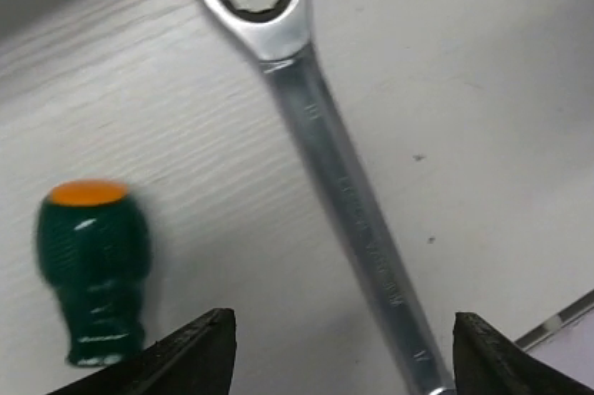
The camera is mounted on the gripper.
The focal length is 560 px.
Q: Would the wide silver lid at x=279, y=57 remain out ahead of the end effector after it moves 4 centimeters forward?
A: no wide silver lid in view
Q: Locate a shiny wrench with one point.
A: x=331, y=170
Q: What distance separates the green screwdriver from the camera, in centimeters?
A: roughly 17.1 centimeters
